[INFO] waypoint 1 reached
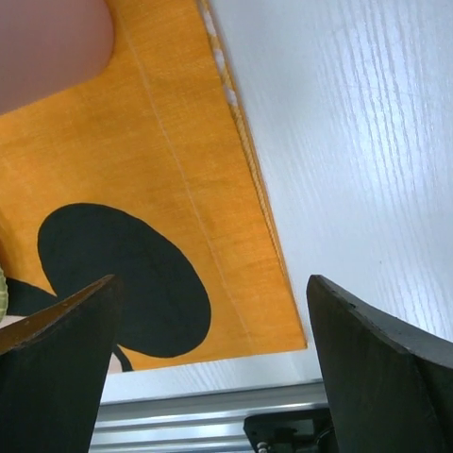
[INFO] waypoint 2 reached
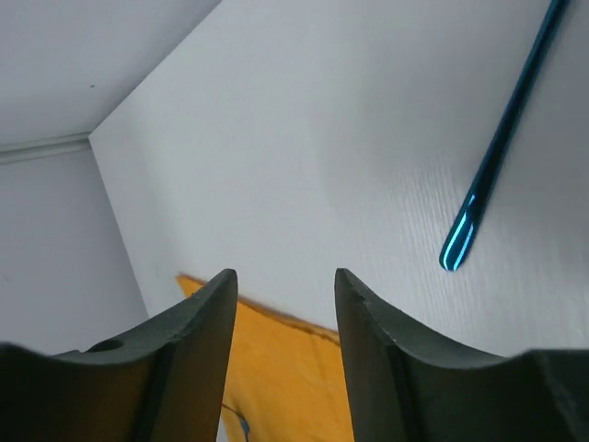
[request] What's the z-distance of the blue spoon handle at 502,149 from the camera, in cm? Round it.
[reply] 14 cm
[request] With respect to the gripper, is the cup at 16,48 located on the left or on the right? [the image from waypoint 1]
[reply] Left
